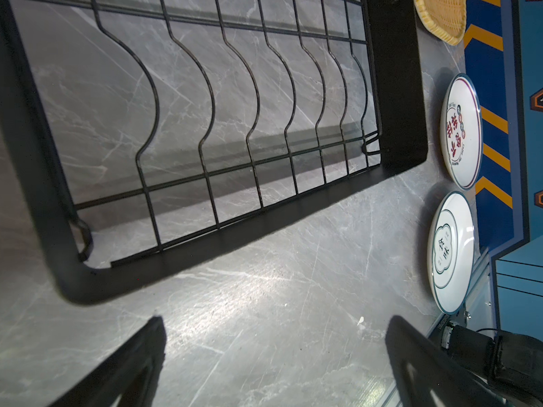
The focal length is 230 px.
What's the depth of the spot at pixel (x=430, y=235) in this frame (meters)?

around 0.360 meters

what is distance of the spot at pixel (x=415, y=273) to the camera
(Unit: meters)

around 0.362 meters

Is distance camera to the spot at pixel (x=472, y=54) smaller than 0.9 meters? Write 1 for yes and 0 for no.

1

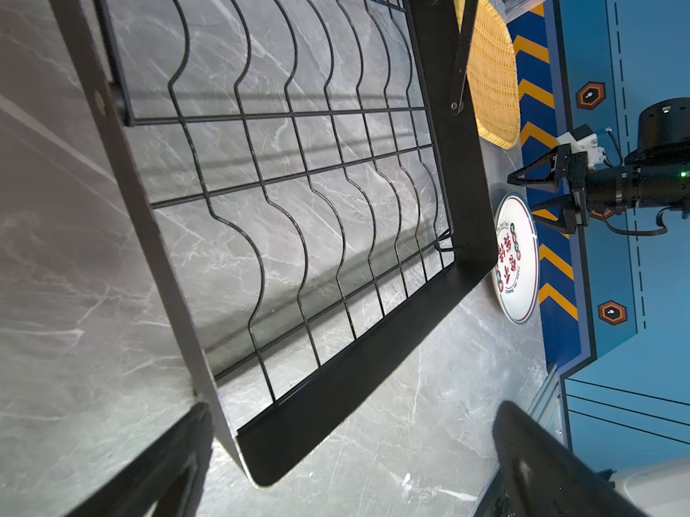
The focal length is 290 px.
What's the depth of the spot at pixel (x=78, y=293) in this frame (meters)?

around 0.145 meters

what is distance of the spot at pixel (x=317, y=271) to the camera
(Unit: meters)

around 0.228 meters

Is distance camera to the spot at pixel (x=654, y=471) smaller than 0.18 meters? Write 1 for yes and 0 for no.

0

